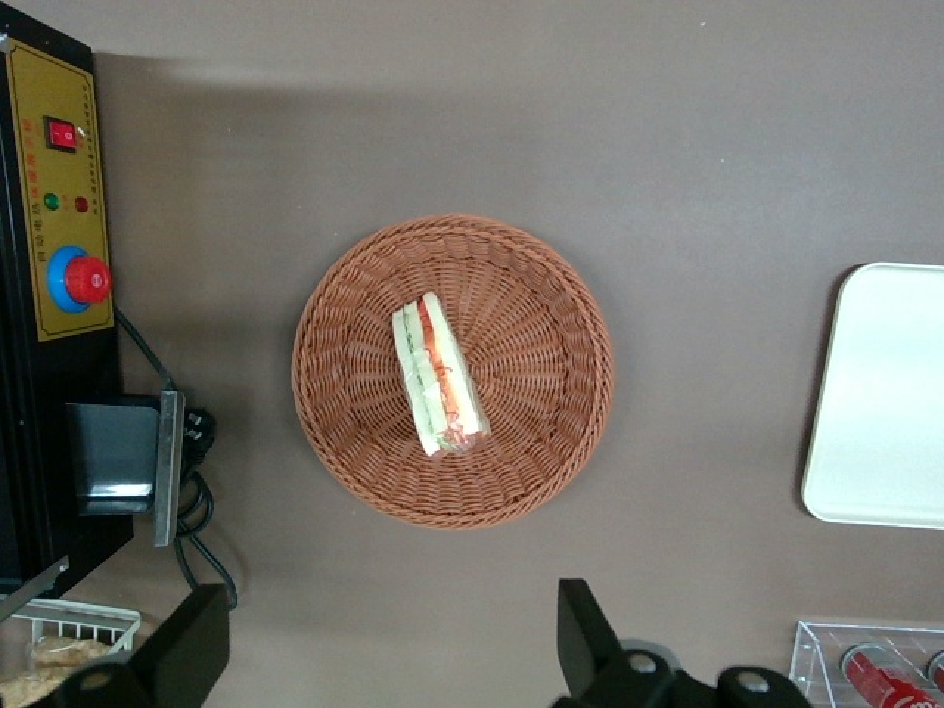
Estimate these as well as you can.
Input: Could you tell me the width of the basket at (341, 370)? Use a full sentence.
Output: From the image, the width of the basket at (341, 370) is estimated at 11.5 in.
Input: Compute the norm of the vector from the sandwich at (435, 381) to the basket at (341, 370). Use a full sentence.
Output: The distance from the sandwich at (435, 381) to the basket at (341, 370) is 5.1 in.
